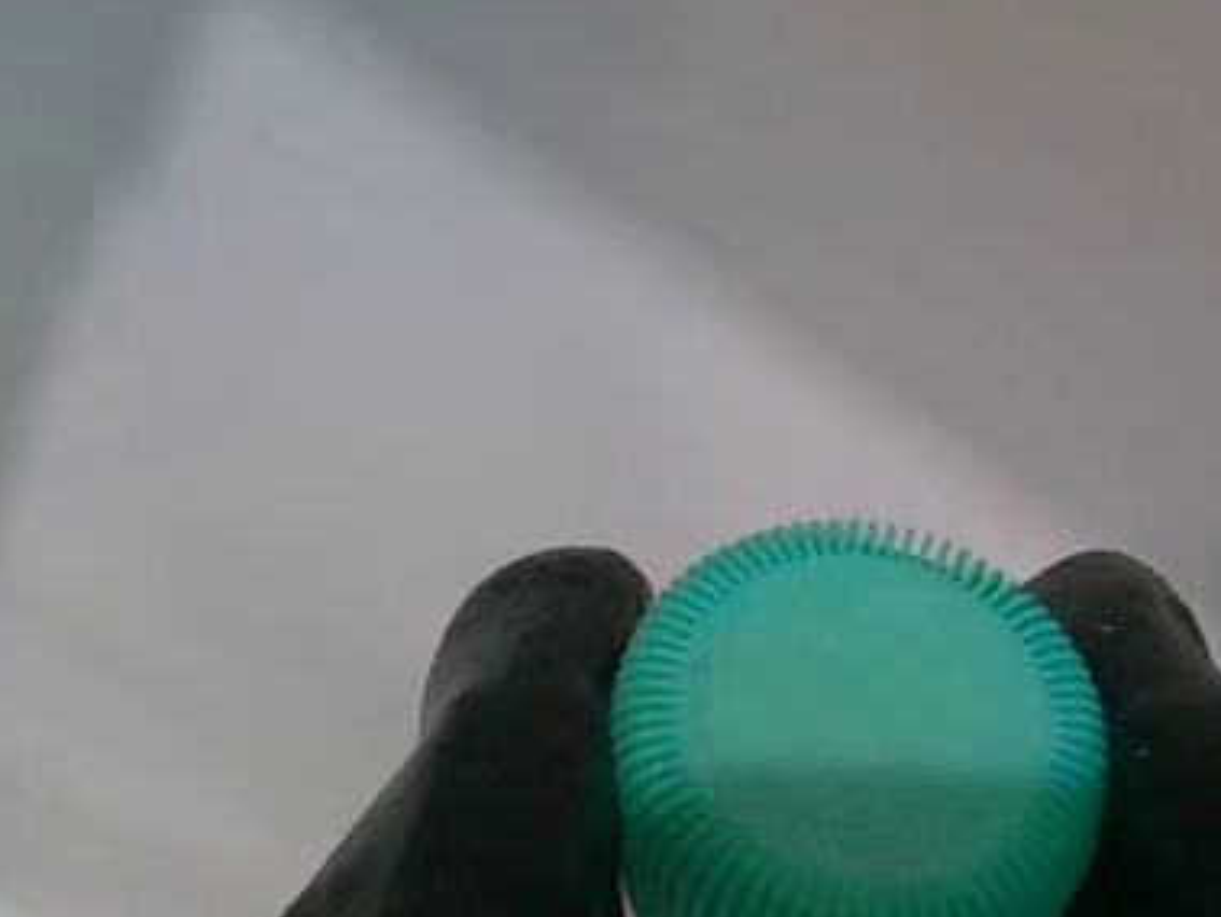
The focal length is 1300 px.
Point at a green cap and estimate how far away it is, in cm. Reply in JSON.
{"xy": [854, 718], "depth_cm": 7.8}
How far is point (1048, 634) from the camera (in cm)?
8.1
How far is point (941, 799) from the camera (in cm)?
7.5
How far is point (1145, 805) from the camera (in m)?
0.07
